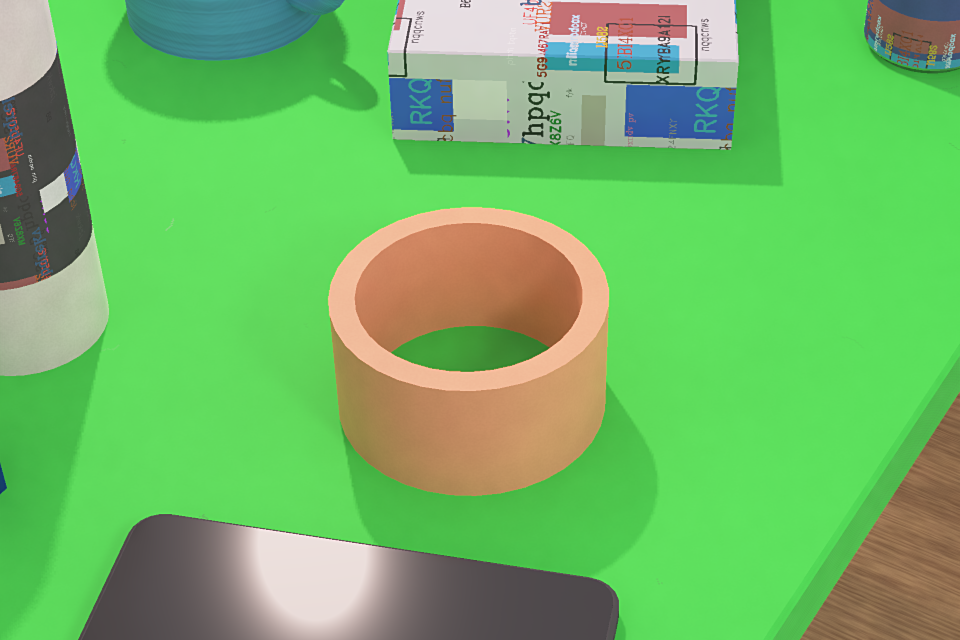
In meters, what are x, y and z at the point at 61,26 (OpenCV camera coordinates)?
(-0.188, -0.132, 0.842)

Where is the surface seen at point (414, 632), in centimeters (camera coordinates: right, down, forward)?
(-2.0, 9.5, 56.9)

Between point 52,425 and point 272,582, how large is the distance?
0.116 m

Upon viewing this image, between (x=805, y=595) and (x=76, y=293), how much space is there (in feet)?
0.893

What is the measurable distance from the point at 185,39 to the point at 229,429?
0.767ft

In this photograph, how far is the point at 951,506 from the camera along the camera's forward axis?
1784 mm

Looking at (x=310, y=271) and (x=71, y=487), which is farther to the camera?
(x=310, y=271)

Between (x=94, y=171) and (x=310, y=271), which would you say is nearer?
(x=310, y=271)

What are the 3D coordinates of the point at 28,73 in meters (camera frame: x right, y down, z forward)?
(-0.144, -0.079, 0.600)

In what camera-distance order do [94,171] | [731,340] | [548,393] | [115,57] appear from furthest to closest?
[115,57], [94,171], [731,340], [548,393]

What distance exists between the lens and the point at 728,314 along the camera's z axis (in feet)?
2.255

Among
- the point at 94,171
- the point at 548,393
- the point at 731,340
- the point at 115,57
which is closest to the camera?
the point at 548,393

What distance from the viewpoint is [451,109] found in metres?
0.759

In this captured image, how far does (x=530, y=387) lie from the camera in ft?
1.953

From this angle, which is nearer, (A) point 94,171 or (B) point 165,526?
(B) point 165,526

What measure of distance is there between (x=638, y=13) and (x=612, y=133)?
50 mm

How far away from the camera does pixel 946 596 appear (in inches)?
67.01

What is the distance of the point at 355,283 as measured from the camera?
2.068 feet

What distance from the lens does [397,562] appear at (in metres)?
0.590

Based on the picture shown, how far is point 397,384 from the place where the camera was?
59.6 centimetres

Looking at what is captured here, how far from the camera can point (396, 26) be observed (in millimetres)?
756

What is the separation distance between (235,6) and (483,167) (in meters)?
0.136
